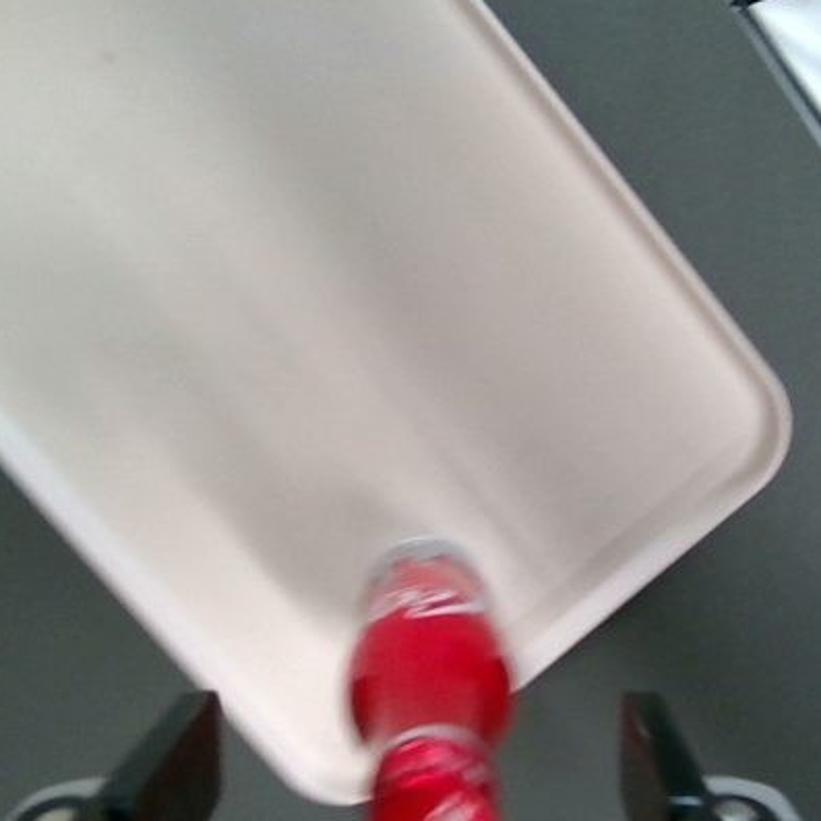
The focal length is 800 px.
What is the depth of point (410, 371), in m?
0.330
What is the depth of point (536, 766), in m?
0.345
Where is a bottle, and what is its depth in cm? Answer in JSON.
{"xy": [431, 677], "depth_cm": 22.6}
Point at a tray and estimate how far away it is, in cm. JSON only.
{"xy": [240, 234], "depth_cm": 32.2}
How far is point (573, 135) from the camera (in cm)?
32.5
